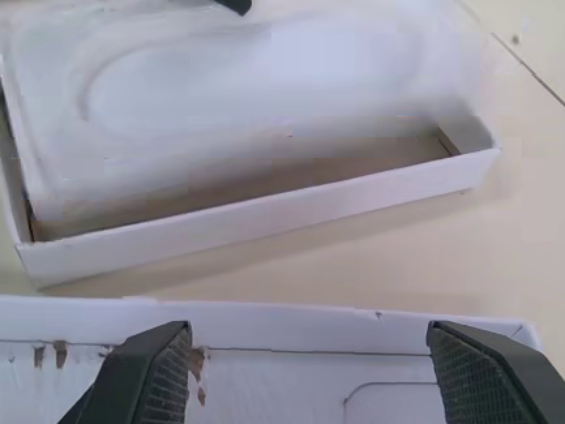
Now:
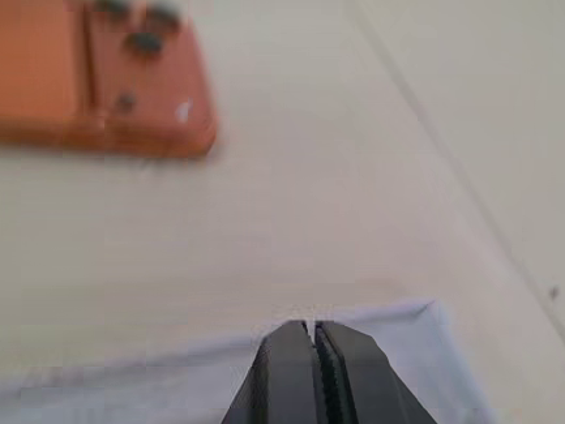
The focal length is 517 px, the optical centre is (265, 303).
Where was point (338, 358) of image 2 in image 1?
on the gripper
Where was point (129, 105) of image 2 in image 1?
out of view
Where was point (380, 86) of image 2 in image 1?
out of view
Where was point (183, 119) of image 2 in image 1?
out of view
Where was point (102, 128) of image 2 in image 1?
out of view
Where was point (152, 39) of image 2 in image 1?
out of view
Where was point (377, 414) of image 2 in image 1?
on the gripper
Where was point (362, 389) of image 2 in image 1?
on the gripper
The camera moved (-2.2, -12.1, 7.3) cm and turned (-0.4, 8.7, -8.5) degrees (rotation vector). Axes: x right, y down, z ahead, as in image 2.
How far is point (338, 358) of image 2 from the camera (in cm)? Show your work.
Same point in image 1: it moves with the camera, so can't triangulate
Estimated depth ~ 8.0 cm
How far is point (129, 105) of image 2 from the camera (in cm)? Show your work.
Same point in image 1: out of view, so can't triangulate
Estimated depth ~ 17.6 cm
